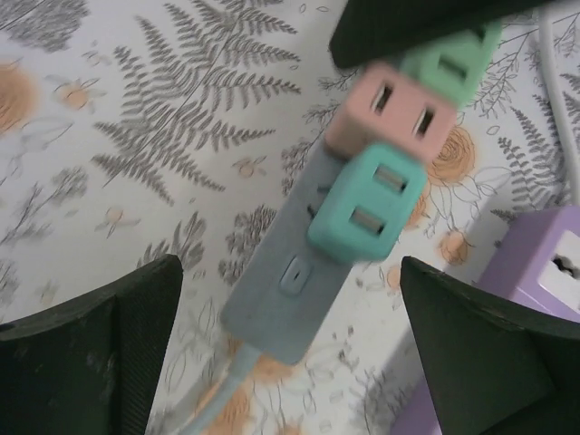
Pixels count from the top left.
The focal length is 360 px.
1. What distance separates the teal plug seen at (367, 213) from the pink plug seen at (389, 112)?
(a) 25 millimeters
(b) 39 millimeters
b
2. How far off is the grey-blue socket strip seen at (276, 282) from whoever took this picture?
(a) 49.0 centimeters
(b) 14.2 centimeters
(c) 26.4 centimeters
b
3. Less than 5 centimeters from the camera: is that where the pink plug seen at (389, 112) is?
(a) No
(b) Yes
a
